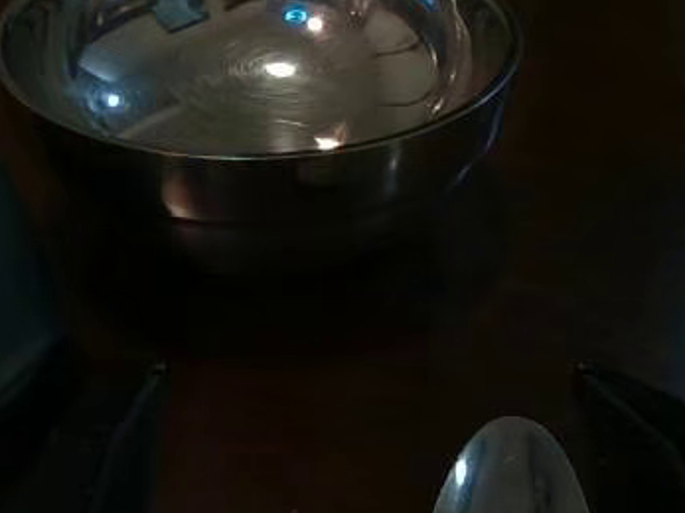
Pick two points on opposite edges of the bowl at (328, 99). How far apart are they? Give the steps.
Actual span: about 12.6 cm
Opposite edges: (24, 110), (508, 93)
Apparent span = sqrt((508 - 24)^2 + (110 - 93)^2) = 484 px
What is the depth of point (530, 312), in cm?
25.3
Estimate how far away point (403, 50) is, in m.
0.275
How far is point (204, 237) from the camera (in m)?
0.208
